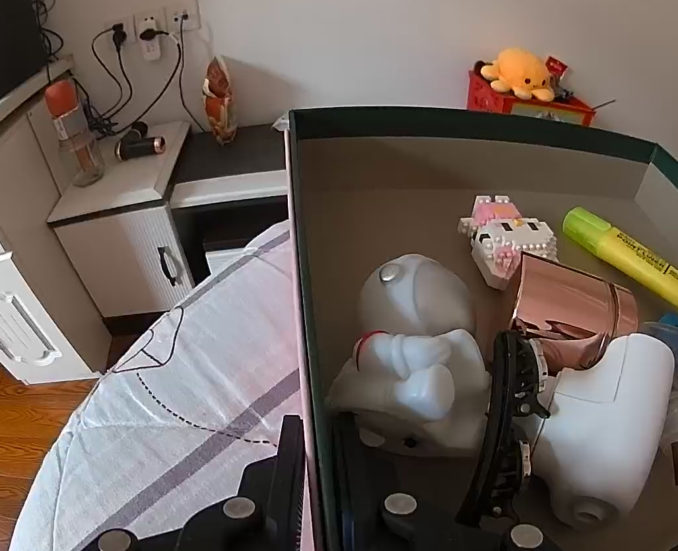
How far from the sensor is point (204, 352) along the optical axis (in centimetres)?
16.4

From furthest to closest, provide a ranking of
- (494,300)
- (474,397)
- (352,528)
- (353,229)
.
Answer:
(353,229) → (494,300) → (474,397) → (352,528)

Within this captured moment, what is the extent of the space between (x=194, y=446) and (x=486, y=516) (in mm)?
104

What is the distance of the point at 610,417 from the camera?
0.302 feet

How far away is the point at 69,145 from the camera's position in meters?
0.74

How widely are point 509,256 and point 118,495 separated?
0.19m

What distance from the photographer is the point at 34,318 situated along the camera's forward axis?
0.73 metres

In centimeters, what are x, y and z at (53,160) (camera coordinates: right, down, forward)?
(-65.5, -29.2, 75.3)

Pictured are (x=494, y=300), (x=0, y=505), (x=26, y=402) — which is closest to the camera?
(x=494, y=300)

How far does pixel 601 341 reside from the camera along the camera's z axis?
0.394 feet

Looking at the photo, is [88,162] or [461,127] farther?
[88,162]

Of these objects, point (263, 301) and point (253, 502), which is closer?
point (253, 502)

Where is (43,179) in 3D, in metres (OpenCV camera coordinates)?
(-0.659, -0.240, 0.727)

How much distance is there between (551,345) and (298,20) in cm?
104.7

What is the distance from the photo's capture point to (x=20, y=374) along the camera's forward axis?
85.9 cm

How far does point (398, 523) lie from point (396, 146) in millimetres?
201

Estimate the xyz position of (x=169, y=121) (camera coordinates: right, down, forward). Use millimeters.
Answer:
(-465, -446, 1024)

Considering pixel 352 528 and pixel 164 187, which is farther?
pixel 164 187

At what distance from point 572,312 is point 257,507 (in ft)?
0.39

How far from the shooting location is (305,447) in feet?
0.29

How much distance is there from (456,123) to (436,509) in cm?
20.9

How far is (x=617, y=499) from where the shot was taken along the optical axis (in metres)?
0.08

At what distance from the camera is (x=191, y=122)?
40.87 inches
